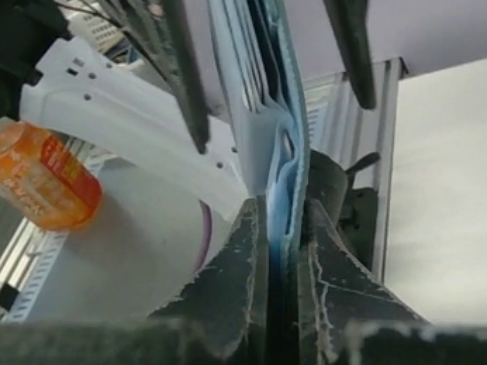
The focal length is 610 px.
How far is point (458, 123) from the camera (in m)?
0.645
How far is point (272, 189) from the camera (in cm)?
11.7
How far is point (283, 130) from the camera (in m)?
0.118
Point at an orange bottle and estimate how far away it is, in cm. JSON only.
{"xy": [33, 171], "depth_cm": 75.5}
